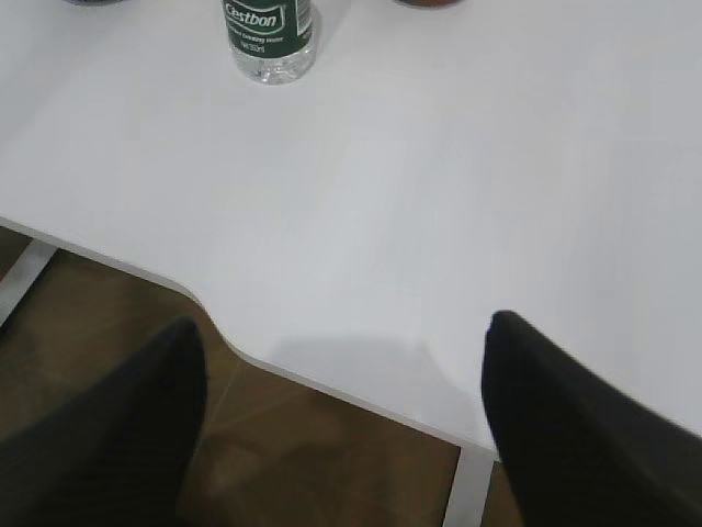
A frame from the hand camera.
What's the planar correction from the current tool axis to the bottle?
In the wrist camera view, aligning the jaws with the bottle takes a move of 42mm left and 54mm up.
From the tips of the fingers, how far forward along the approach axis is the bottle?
Measured along the approach axis, the fingertips are short of the bottle by 246mm.
